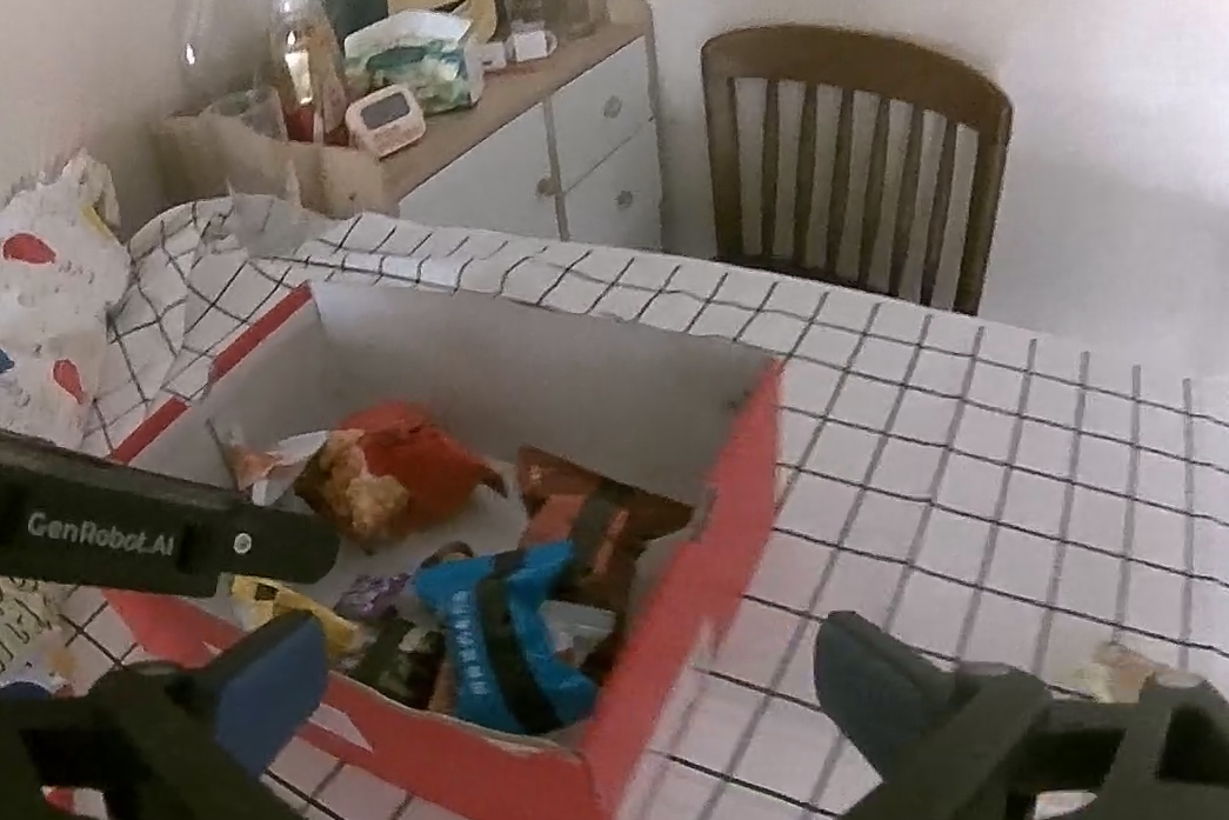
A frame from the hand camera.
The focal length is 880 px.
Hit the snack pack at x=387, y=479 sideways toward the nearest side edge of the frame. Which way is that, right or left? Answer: left
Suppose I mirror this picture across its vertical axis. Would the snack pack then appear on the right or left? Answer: right
